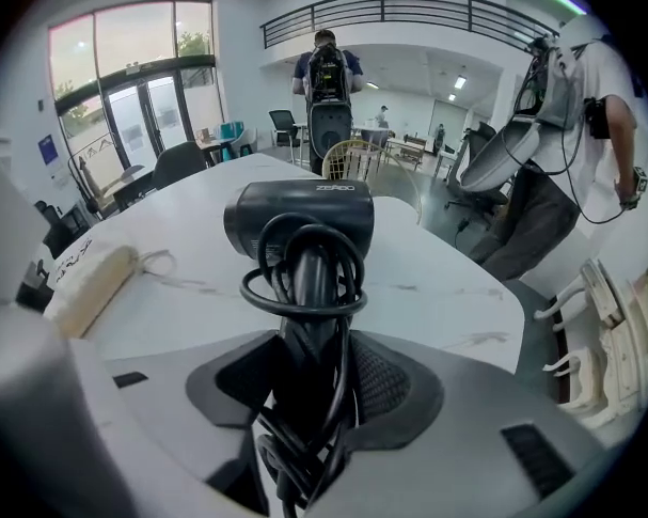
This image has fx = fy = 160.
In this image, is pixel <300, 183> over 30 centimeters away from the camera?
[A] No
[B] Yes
[A] No
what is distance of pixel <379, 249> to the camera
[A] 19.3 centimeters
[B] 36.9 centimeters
[A] 19.3 centimeters
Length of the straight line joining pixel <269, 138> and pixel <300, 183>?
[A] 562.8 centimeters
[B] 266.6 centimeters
[A] 562.8 centimeters
